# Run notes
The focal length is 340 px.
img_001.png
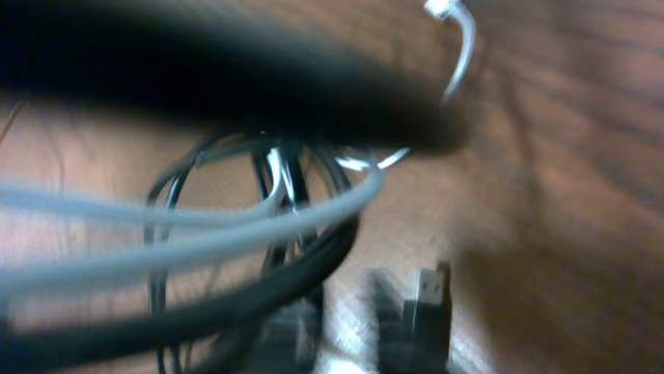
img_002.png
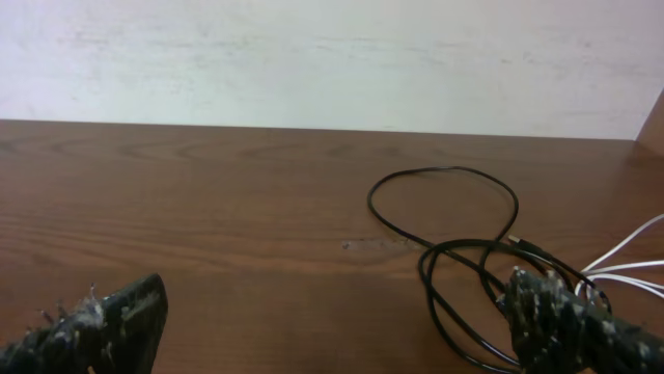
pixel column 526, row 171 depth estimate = 499 mm
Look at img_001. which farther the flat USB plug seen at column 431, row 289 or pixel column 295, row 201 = pixel column 295, row 201
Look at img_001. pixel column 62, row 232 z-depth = 355 mm
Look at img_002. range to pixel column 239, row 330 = 266 mm
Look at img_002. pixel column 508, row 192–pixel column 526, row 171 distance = 80 mm
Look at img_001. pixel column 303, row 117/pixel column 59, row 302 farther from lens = pixel column 59, row 302
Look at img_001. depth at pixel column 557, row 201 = 118 mm
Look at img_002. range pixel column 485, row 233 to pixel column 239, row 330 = 278 mm
